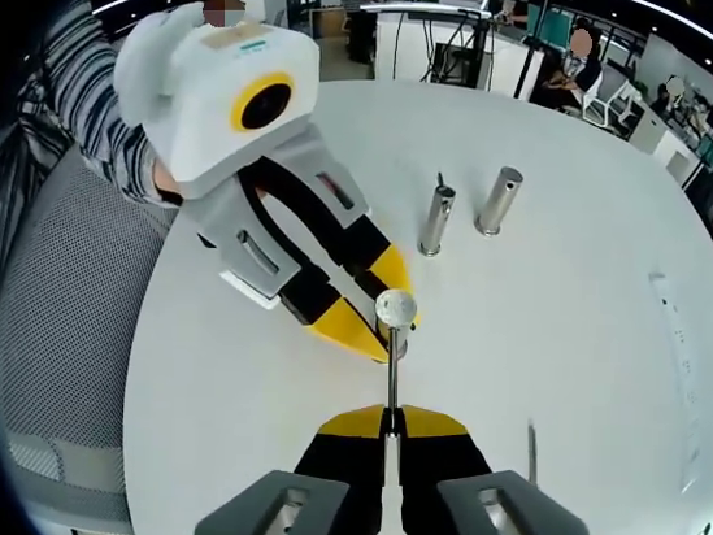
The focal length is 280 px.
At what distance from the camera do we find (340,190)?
0.141m

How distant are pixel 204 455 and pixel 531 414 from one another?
22.8 centimetres

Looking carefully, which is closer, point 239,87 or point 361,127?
point 239,87

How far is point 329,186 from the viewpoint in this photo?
139 millimetres

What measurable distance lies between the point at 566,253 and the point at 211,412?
33.3 cm

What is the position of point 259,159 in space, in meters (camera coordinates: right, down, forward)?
(-0.050, -0.055, 0.126)

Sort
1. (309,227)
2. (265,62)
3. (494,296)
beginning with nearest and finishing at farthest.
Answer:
(265,62), (309,227), (494,296)

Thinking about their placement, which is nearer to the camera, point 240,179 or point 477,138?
point 240,179

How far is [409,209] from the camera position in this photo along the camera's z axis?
0.240 m

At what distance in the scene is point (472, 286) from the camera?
0.196 metres

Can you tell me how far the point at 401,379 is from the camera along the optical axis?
0.162 meters

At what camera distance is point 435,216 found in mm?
177

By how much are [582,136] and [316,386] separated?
627mm

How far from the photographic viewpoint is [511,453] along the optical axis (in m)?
0.127

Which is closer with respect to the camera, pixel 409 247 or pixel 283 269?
pixel 283 269

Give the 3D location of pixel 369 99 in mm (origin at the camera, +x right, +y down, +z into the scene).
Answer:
(15, -270, 380)

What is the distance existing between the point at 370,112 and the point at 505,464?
0.427 metres

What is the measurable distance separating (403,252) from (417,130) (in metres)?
0.203

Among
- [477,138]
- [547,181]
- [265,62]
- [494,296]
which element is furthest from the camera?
[477,138]

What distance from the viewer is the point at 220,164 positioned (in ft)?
0.320

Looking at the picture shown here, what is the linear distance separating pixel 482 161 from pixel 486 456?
0.300 metres

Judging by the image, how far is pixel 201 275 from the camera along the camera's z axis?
0.211 metres

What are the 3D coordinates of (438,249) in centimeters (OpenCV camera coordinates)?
(6.4, -1.4, 20.8)
